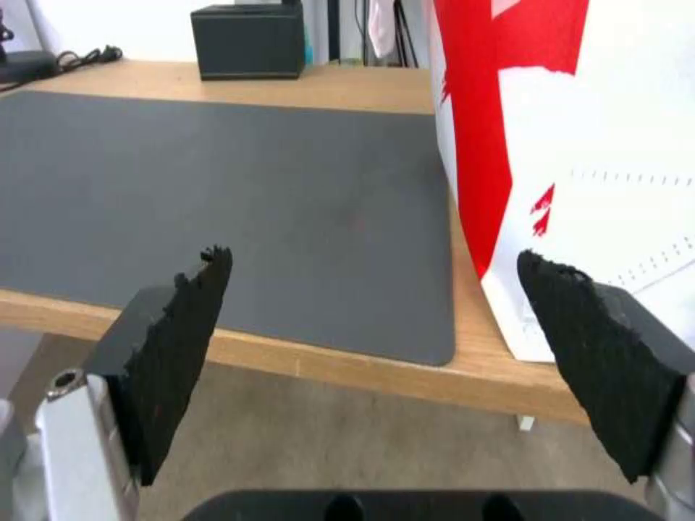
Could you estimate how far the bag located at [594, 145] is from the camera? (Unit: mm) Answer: I'd estimate 184 millimetres.
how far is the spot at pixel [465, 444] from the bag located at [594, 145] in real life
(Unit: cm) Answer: The distance is about 99.0 centimetres.
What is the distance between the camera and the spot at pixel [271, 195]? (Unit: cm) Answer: The depth is 39.2 centimetres.
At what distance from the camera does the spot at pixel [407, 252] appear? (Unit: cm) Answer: The spot at pixel [407, 252] sits about 32.3 centimetres away.
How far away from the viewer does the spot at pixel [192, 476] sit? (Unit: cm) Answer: 96.6 centimetres, roughly.
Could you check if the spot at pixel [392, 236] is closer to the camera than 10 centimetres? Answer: Nope
